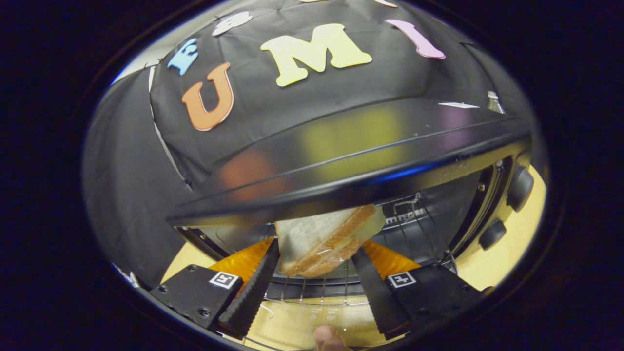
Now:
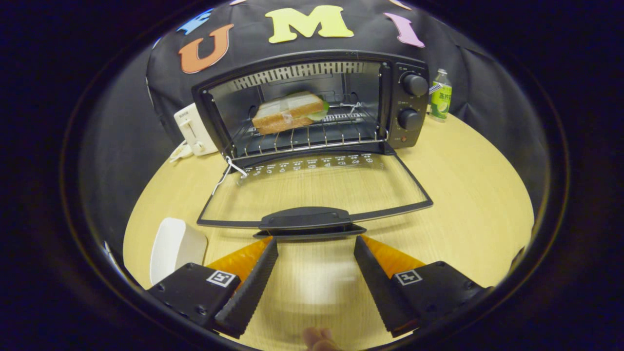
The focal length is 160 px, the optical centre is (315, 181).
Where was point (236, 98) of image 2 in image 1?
hidden
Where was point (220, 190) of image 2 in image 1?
hidden
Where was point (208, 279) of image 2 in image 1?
on the gripper
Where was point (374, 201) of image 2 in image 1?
out of view
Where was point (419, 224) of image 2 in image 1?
out of view
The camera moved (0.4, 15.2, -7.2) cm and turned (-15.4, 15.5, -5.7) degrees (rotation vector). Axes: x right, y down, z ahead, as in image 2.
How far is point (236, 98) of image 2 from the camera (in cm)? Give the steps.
In image 1: hidden, so can't triangulate
Depth: about 22.0 cm
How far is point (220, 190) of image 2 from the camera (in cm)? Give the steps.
In image 1: hidden, so can't triangulate
Depth: about 22.3 cm
